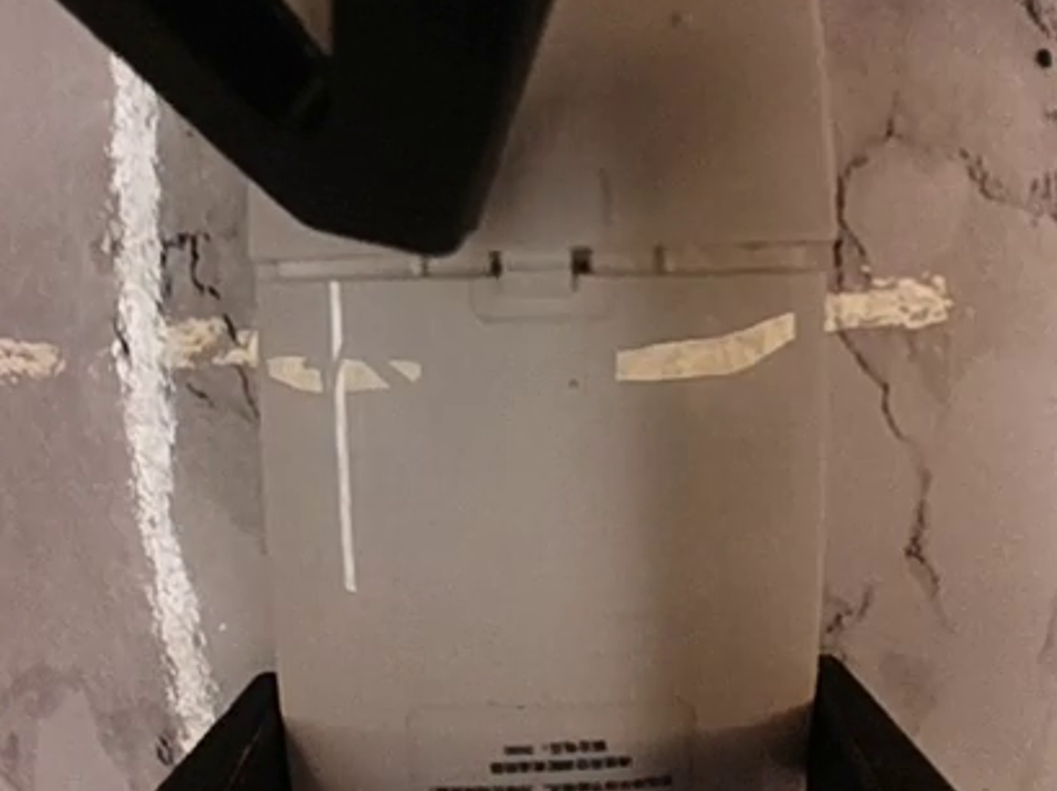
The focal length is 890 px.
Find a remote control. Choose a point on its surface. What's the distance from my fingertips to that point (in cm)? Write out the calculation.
Where the fingertips would meet: pixel (548, 710), depth ~ 9.4 cm
Remote control: pixel (549, 507), depth ~ 7.8 cm
Ahead = object depth - fingertip depth = 7.8 - 9.4 = -1.6 cm
Right of the fingertips ~ 0.0 cm
Down from the fingertips ~ -2.9 cm
Straight-line distance = sqrt(ahead**2 + right**2 + down**2) = sqrt((-1.6)**2 + 0.0**2 + (-2.9)**2) = 3.3 cm
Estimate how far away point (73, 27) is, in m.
0.094
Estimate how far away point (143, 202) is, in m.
0.095
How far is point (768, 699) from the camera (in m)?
0.079
